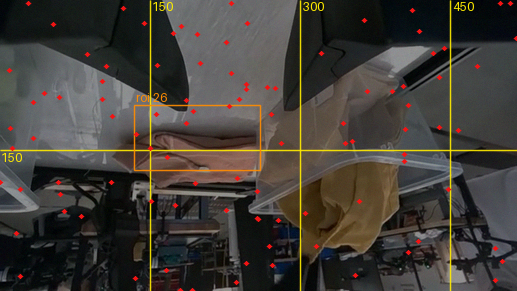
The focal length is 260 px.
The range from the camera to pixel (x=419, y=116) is 33.3 cm.
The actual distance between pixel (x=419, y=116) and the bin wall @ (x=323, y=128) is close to 13.6 cm.
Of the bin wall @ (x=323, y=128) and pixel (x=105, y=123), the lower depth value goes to the bin wall @ (x=323, y=128).
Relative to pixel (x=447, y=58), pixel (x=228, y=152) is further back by 18.8 cm.
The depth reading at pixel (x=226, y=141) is 49.8 cm.
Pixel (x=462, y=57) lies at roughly 33.1 cm from the camera.
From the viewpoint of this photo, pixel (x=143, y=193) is 72.3 cm away.
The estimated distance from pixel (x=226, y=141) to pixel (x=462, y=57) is 37.6 cm.
